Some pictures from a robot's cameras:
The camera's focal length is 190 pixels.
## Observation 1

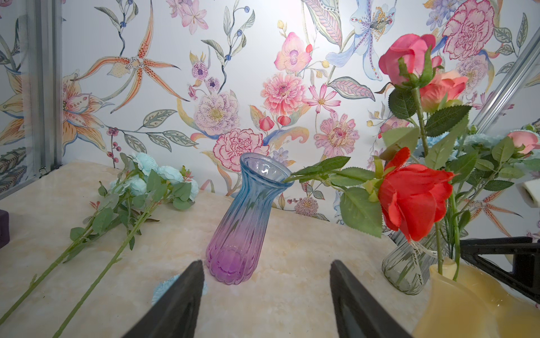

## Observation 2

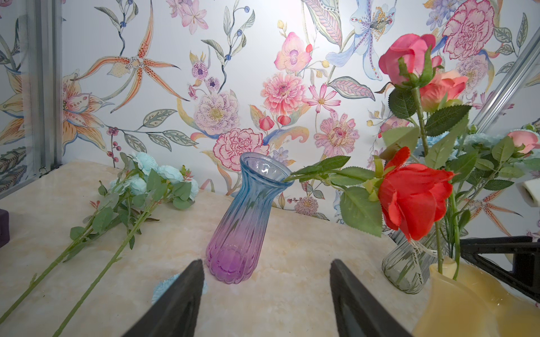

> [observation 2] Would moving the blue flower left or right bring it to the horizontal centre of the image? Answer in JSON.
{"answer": "right"}
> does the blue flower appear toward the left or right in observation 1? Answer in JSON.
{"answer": "left"}
